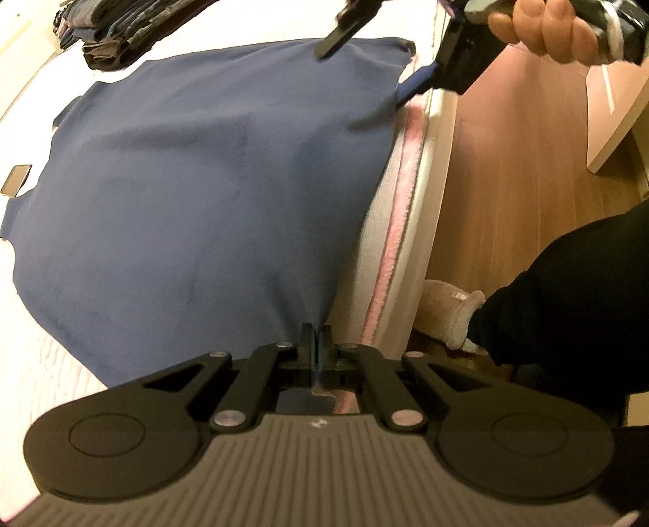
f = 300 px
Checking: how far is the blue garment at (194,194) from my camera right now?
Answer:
24.4 cm
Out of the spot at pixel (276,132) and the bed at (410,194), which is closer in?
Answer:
the bed at (410,194)
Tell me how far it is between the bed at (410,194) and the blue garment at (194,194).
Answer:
17.8 cm
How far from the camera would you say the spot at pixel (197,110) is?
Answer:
29.0 cm
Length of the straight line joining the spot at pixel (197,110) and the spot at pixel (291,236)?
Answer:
20.8 cm
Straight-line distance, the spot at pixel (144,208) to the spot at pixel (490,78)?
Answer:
143.5 cm
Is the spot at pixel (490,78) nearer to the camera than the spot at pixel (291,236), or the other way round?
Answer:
the spot at pixel (291,236)
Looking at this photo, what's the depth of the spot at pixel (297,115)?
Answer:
25.3 cm
